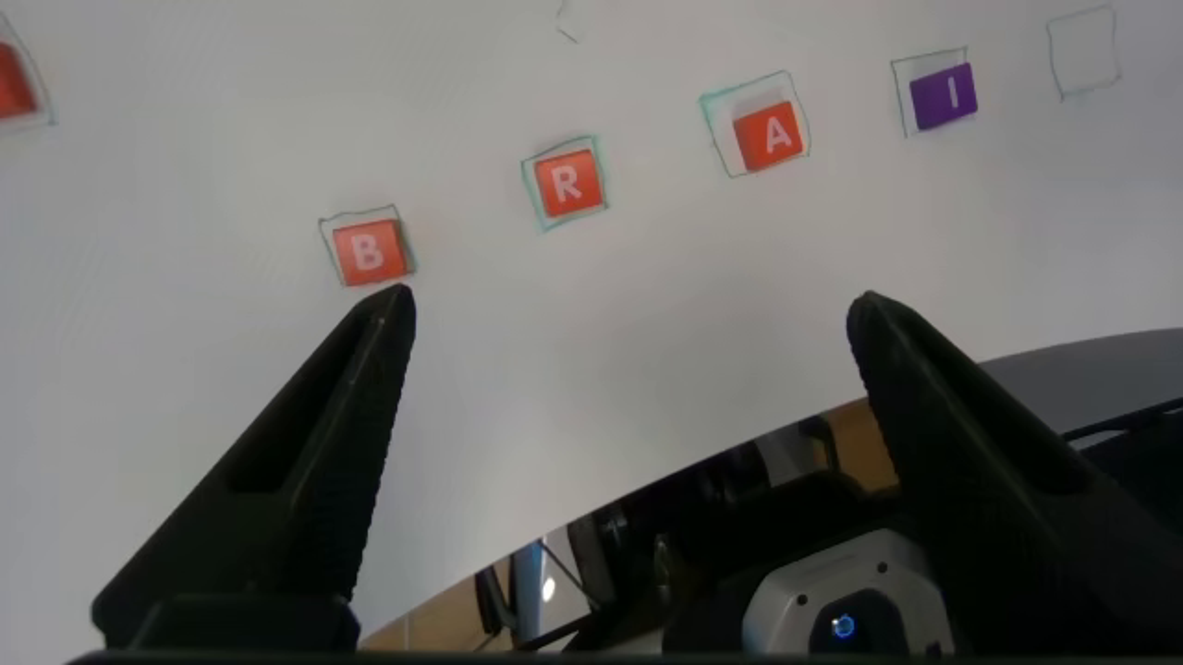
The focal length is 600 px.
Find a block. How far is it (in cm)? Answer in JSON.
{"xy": [766, 130], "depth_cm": 32.7}
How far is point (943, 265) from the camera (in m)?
0.381
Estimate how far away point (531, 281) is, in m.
0.332
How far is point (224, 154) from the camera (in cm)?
29.2
